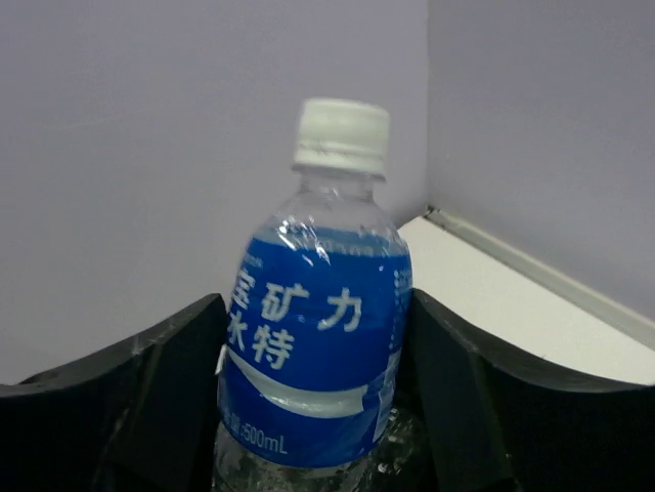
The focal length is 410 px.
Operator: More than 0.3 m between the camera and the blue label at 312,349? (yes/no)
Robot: No
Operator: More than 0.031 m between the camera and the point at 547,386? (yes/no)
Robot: Yes
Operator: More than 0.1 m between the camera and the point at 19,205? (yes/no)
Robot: Yes
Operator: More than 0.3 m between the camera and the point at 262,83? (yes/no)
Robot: Yes
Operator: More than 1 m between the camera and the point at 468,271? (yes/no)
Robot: No
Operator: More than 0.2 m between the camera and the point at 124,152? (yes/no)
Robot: Yes
